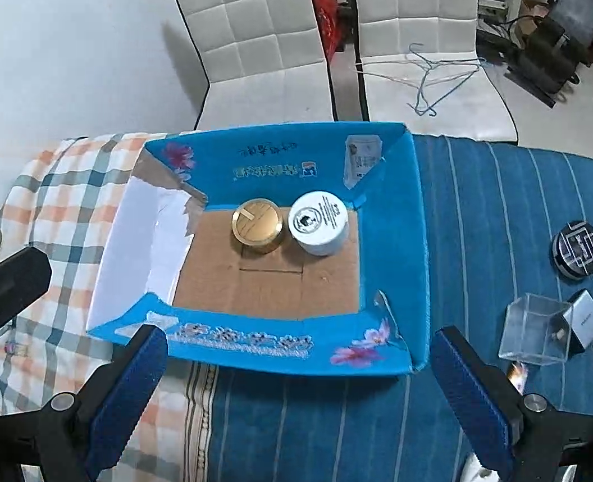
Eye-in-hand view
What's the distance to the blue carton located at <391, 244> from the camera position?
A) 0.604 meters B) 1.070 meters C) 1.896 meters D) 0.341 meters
D)
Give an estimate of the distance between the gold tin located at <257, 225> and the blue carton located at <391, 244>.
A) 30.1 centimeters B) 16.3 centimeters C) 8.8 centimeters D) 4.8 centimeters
B)
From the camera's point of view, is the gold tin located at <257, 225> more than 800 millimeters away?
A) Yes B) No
B)
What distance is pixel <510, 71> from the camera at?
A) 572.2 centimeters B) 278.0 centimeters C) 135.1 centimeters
C)
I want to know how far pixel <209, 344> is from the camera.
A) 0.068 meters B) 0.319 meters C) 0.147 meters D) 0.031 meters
B)
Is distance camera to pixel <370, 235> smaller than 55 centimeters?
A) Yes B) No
A)
